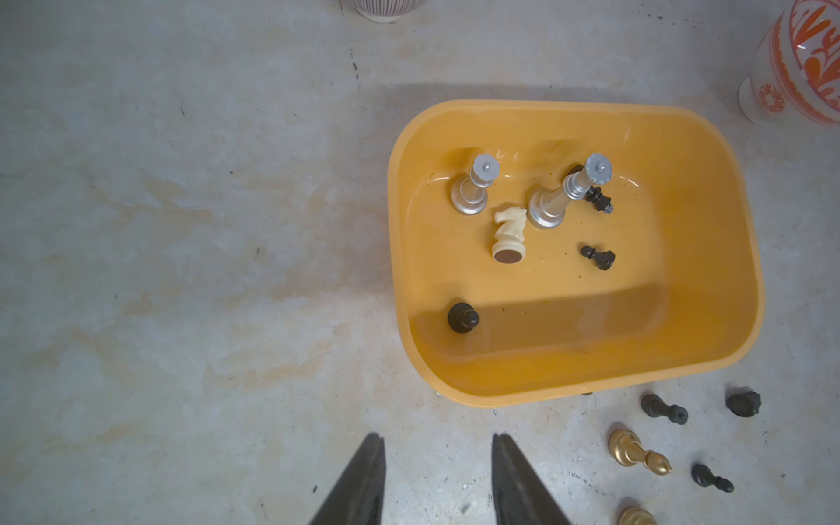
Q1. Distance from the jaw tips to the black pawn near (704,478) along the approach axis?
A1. approximately 7.7cm

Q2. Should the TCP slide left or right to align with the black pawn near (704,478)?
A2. right

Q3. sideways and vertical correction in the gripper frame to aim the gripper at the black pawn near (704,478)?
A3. right: 22.1cm and down: 15.3cm

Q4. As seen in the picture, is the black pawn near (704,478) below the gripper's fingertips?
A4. yes

